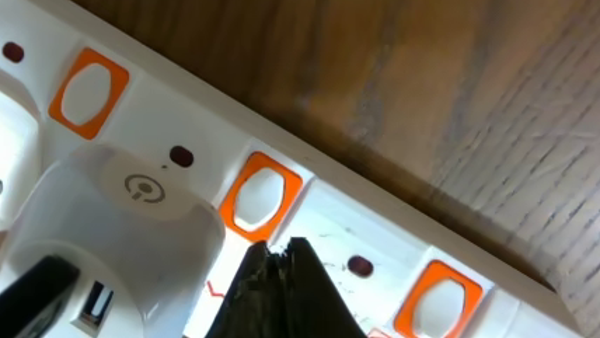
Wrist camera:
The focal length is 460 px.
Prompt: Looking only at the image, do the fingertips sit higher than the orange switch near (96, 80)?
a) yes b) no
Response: b)

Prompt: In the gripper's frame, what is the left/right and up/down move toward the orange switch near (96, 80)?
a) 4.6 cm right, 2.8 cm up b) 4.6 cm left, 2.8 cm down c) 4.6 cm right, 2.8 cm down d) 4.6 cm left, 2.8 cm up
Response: d)

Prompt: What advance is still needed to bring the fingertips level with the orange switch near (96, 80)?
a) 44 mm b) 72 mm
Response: a)

